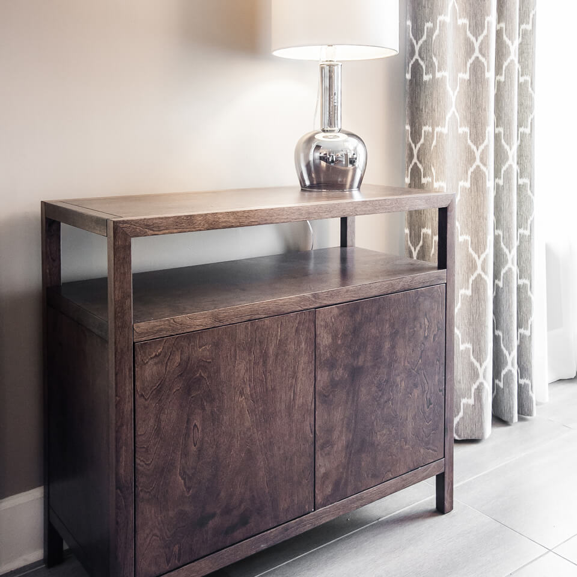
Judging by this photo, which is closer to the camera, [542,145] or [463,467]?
[463,467]

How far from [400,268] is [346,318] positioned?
28 cm

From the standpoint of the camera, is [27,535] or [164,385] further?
[27,535]

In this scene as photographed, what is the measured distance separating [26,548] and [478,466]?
51.4 inches

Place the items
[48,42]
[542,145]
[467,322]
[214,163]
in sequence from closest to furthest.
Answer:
1. [48,42]
2. [214,163]
3. [467,322]
4. [542,145]

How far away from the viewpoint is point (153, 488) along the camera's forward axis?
3.90 feet

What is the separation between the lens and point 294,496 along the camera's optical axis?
140 cm

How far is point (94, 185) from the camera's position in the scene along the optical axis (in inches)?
59.2

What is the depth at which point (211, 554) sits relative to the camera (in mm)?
1287

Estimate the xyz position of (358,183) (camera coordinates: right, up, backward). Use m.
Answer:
(0.18, 0.27, -1.65)

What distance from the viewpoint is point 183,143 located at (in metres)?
1.62

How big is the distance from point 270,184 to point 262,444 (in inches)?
31.3

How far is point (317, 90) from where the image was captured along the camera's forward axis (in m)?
1.87

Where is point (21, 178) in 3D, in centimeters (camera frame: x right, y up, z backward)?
(-59, 24, -140)

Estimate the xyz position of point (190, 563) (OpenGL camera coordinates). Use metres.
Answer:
(-0.20, -0.55, -1.26)

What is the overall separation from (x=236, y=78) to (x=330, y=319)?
731 millimetres

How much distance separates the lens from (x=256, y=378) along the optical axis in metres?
1.30

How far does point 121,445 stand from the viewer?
1.14 metres

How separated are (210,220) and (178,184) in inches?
19.7

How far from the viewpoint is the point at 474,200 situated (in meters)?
2.05

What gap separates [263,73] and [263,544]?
3.95 ft

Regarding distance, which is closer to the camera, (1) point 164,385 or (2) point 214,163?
(1) point 164,385

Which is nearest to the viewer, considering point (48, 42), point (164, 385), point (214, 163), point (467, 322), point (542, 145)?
point (164, 385)
